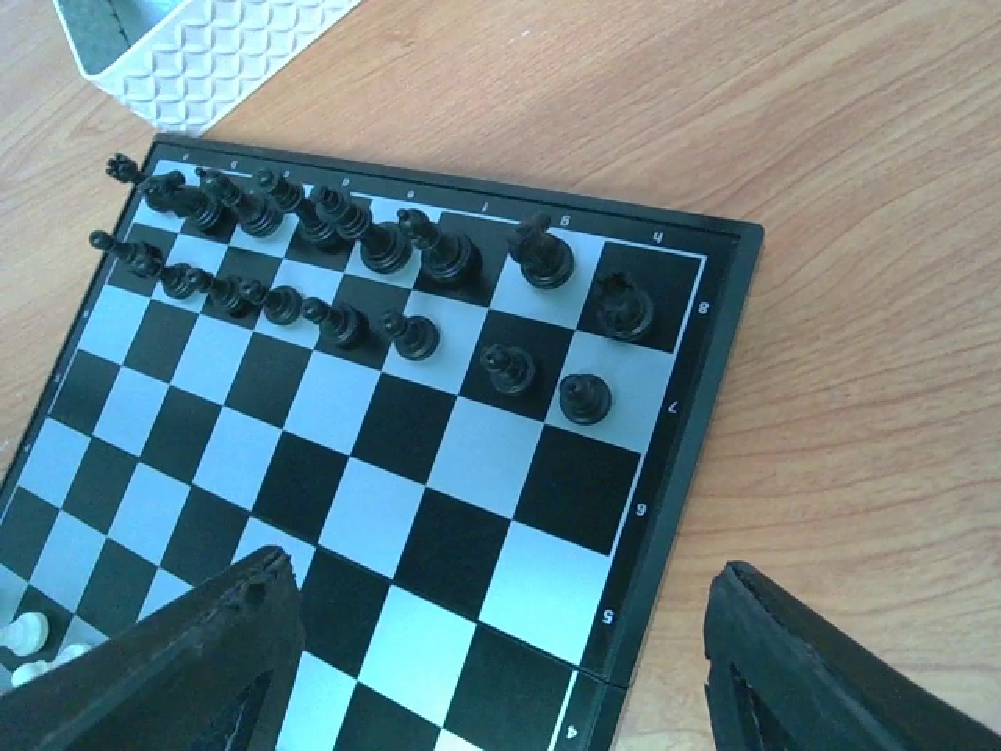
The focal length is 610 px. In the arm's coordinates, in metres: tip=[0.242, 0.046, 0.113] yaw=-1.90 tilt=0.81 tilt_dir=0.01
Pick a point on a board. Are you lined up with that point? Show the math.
Board: pixel (477, 538)
Spot straight below the gripper: (613, 562)
Offset right in the picture: about -0.041 m
Offset up in the picture: about 0.007 m
Picture right, in the arm's axes = (cos(yaw), sin(yaw)) = (cos(-1.90), sin(-1.90)) = (-0.323, -0.946)
Picture up, in the arm's axes = (-sin(yaw), cos(yaw)) = (0.946, -0.323)
Move = offset right * picture right + offset up * picture up = -0.041 * (-0.323, -0.946) + 0.007 * (0.946, -0.323) = (0.020, 0.037) m
Target = tip + move = (0.242, 0.046) + (0.020, 0.037) = (0.262, 0.083) m
Length of the move = sqrt(0.020^2 + 0.037^2) = 0.042 m
Lined up (within 0.02 m)? 0.042 >= 0.02, so no
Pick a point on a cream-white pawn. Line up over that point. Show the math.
Cream-white pawn: pixel (25, 634)
Spot straight below the gripper: (613, 562)
Offset right in the picture: about -0.228 m
Offset up in the picture: about -0.029 m
Picture right, in the arm's axes = (cos(yaw), sin(yaw)) = (cos(-1.90), sin(-1.90)) = (-0.323, -0.946)
Picture up, in the arm's axes = (-sin(yaw), cos(yaw)) = (0.946, -0.323)
Move = offset right * picture right + offset up * picture up = -0.228 * (-0.323, -0.946) + (-0.029) * (0.946, -0.323) = (0.046, 0.225) m
Target = tip + move = (0.242, 0.046) + (0.046, 0.225) = (0.288, 0.271) m
Length of the move = sqrt(0.046^2 + 0.225^2) = 0.230 m
Lined up already (within 0.02 m)? 0.230 >= 0.02, so no
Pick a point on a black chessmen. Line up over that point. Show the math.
Black chessmen: pixel (543, 257)
Spot straight below the gripper: (613, 562)
Offset right in the picture: about -0.014 m
Offset up in the picture: about 0.091 m
Picture right, in the arm's axes = (cos(yaw), sin(yaw)) = (cos(-1.90), sin(-1.90)) = (-0.323, -0.946)
Picture up, in the arm's axes = (-sin(yaw), cos(yaw)) = (0.946, -0.323)
Move = offset right * picture right + offset up * picture up = -0.014 * (-0.323, -0.946) + 0.091 * (0.946, -0.323) = (0.091, -0.016) m
Target = tip + move = (0.242, 0.046) + (0.091, -0.016) = (0.333, 0.030) m
Length of the move = sqrt(0.091^2 + (-0.016)^2) = 0.092 m
Lined up already (within 0.02 m)? 0.092 >= 0.02, so no
